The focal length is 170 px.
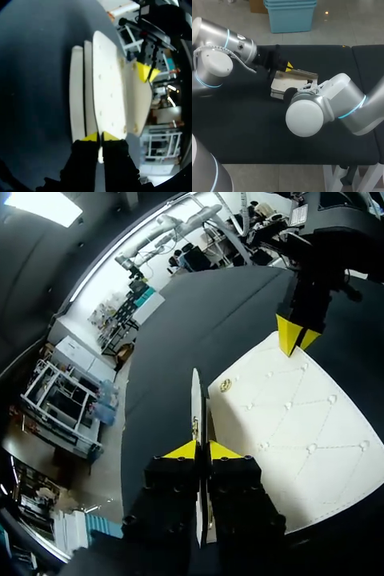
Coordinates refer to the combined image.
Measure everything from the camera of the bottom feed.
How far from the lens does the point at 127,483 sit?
333 mm

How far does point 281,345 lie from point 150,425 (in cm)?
33.5

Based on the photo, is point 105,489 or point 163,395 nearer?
point 163,395

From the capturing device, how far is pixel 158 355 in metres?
0.61

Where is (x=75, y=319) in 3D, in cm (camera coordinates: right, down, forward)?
(-373.3, -201.4, 416.8)

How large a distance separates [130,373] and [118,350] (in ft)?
15.74

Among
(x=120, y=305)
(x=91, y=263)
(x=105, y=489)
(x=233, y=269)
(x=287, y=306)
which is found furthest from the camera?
(x=120, y=305)

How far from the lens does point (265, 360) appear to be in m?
0.18

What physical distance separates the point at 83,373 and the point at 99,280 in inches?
112.09

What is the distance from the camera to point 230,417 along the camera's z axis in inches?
6.55

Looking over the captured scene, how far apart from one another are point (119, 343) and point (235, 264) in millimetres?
4149

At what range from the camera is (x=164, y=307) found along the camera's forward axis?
1.12m

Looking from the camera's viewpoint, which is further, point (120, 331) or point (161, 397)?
point (120, 331)

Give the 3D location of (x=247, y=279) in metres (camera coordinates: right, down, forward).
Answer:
(0.183, -0.354, 0.472)

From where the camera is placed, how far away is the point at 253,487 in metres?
0.07

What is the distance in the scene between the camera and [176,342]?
56.0 centimetres

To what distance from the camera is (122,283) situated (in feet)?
13.49

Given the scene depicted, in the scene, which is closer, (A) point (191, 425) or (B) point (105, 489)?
(A) point (191, 425)

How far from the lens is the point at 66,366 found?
3.43 meters

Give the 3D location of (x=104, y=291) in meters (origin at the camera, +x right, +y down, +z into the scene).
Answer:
(-2.696, -2.791, 4.066)

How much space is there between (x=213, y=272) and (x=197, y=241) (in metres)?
4.63

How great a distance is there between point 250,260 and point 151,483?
247.4cm

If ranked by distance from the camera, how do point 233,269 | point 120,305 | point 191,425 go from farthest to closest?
point 120,305 > point 233,269 > point 191,425
